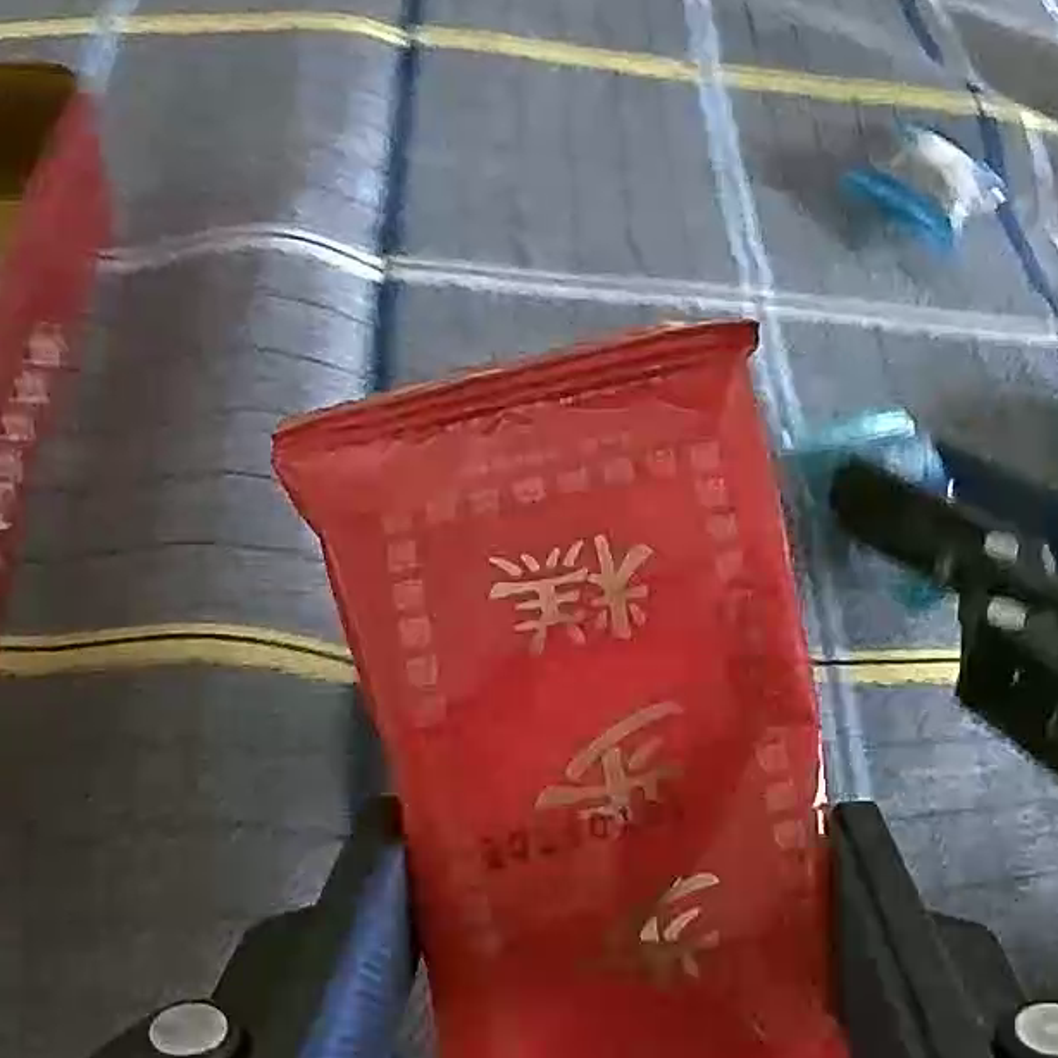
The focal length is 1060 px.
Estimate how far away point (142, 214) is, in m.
0.253
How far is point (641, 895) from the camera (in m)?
0.109
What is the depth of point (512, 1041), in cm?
10.5
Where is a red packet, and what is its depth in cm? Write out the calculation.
Pixel: (557, 557)
Edge pixels: (406, 828), (818, 735)
Size in the image = √((818 - 406)² + (828 - 735)²) = 422 px
True size ≈ 4.6 cm
Depth = focal length × true size / size in the image = 1060 × 4.6 / 422 = 11.6 cm
